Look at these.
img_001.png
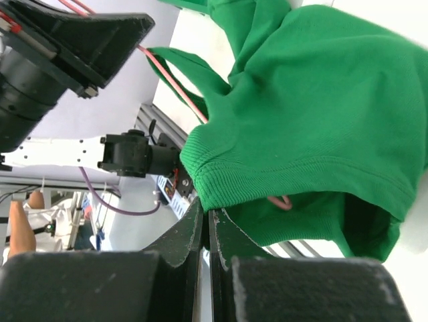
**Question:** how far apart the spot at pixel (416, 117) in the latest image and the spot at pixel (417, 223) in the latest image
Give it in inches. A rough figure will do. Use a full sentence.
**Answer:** The 3D distance between the spot at pixel (416, 117) in the latest image and the spot at pixel (417, 223) in the latest image comes to 4 inches.

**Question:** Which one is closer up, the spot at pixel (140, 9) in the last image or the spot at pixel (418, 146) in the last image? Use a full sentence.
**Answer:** In the depth comparison of the spot at pixel (140, 9) in the last image and the spot at pixel (418, 146) in the last image, the closer one is the spot at pixel (418, 146) in the last image.

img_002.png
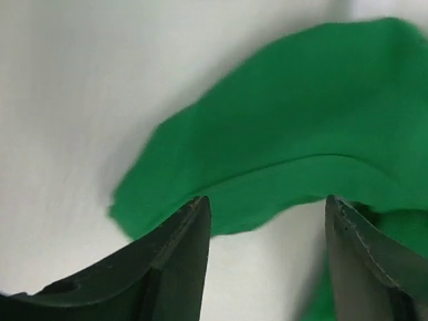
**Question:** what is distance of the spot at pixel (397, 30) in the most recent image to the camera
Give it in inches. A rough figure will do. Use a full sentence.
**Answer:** The range from the camera to the spot at pixel (397, 30) in the most recent image is 8 inches.

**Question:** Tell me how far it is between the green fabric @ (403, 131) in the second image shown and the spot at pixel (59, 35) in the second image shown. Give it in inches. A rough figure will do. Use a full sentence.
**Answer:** The vector from the green fabric @ (403, 131) in the second image shown to the spot at pixel (59, 35) in the second image shown has a length of 7 inches.

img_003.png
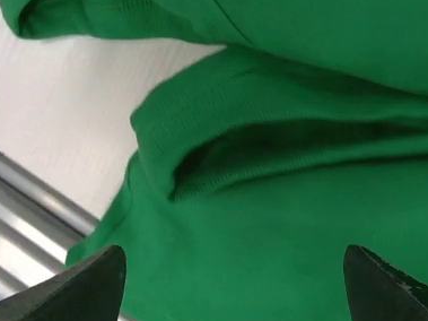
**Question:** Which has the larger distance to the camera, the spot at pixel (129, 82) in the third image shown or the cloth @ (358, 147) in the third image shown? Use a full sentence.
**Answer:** Depth comparison of the spot at pixel (129, 82) in the third image shown and the cloth @ (358, 147) in the third image shown: the farther is the spot at pixel (129, 82) in the third image shown.

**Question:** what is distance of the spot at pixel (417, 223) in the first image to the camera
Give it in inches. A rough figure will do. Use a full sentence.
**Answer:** Looking through the camera, the spot at pixel (417, 223) in the first image is about 9 inches away.

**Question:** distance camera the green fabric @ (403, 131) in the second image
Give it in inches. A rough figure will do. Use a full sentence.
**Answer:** The z-distance from the camera to the green fabric @ (403, 131) in the second image is 9 inches.

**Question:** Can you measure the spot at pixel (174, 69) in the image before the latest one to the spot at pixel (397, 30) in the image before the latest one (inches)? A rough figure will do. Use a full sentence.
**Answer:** The distance of the spot at pixel (174, 69) in the image before the latest one from the spot at pixel (397, 30) in the image before the latest one is about 5 inches.

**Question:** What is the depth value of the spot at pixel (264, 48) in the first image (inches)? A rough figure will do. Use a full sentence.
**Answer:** In camera coordinates, the spot at pixel (264, 48) in the first image has a depth of 13 inches.

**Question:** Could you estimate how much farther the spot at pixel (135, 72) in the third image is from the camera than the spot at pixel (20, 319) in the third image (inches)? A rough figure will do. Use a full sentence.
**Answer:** Seen from the camera, the spot at pixel (135, 72) in the third image lies further off than the spot at pixel (20, 319) in the third image by about 6 inches.

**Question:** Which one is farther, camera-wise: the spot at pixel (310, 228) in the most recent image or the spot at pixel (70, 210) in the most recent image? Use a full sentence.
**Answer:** Of the spot at pixel (310, 228) in the most recent image and the spot at pixel (70, 210) in the most recent image, the more distant from the viewpoint is the spot at pixel (70, 210) in the most recent image.

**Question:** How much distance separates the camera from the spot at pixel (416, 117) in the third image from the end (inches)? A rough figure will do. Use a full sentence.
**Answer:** From the lens, the spot at pixel (416, 117) in the third image from the end is about 8 inches away.

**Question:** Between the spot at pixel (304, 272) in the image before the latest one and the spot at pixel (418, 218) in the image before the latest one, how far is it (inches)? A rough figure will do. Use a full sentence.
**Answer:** The estimated distance from the spot at pixel (304, 272) in the image before the latest one to the spot at pixel (418, 218) in the image before the latest one is 3 inches.

